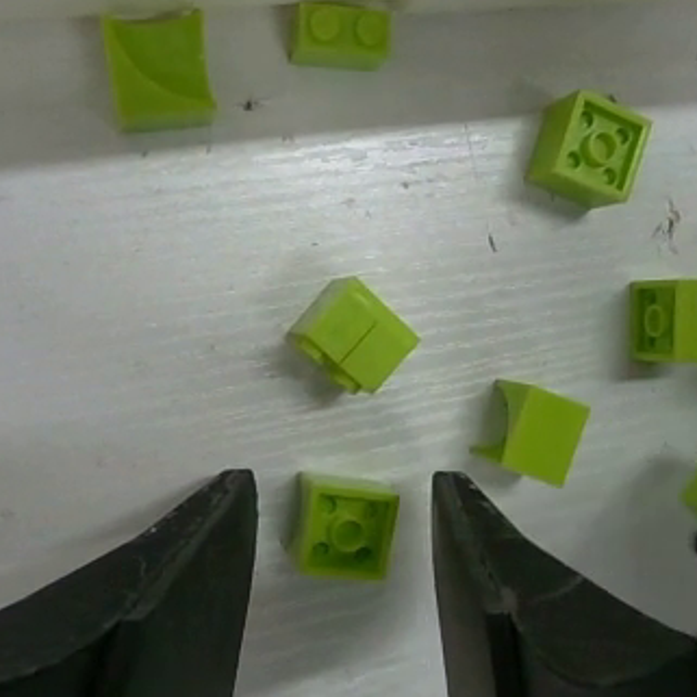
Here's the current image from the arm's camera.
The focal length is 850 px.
is the gripper right of the green lego at [591, 140]?
Options: No | Yes
Answer: No
Would the lime green brick at [543, 422] need to move right to be level horizontally with the gripper, the gripper staying put?
Options: No | Yes
Answer: No
Starting at the lime green brick at [543, 422] in the picture, would you move down or up to reach the green lego at [591, 140]?
Options: up | down
Answer: up
